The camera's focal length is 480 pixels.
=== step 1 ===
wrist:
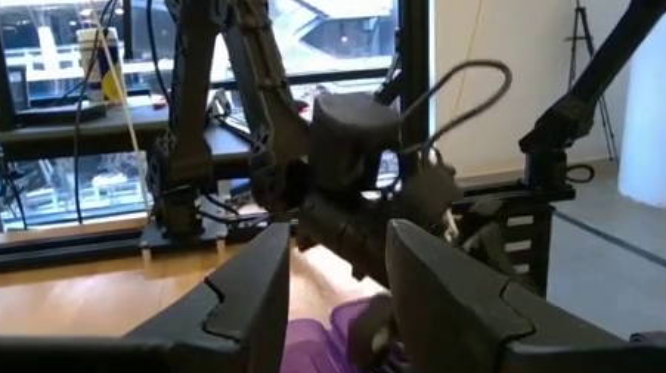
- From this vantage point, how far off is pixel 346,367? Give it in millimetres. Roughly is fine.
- About 448 mm from the camera.
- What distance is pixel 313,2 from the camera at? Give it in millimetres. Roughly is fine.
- Its depth is about 3250 mm.
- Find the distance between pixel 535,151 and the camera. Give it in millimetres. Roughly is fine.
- Close to 835 mm.
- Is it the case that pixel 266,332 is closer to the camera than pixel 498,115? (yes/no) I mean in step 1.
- yes
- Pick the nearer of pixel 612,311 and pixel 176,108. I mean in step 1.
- Pixel 176,108 is in front.
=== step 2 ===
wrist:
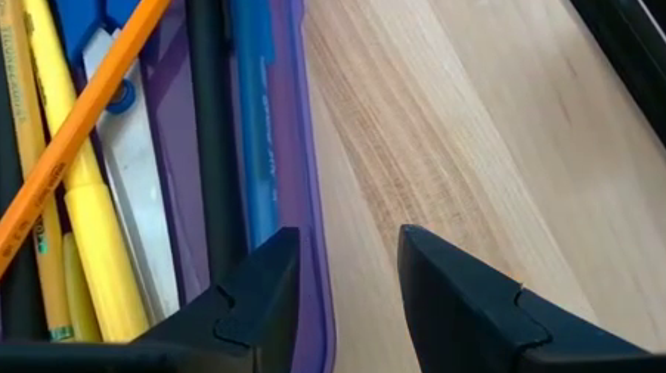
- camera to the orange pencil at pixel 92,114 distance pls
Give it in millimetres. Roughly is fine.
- I'd estimate 116 mm.
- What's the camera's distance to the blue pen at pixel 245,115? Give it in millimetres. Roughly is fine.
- Somewhere near 130 mm.
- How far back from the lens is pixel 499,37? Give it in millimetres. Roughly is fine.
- The depth is 169 mm.
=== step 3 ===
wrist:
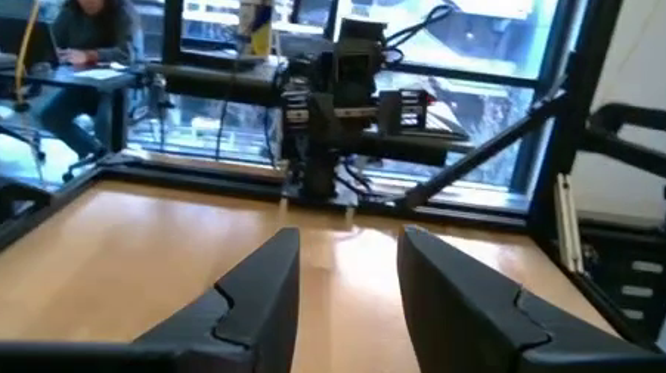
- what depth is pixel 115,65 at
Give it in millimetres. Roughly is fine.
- Pixel 115,65 sits about 2205 mm away.
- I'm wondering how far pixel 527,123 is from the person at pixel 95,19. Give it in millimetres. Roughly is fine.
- Looks like 2254 mm.
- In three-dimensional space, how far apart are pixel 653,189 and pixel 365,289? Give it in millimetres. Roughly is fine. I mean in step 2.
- About 97 mm, straight-line.
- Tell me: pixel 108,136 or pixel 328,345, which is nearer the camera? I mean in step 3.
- Pretty sure it's pixel 328,345.
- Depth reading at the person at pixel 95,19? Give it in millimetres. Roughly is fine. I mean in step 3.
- Depth: 2269 mm.
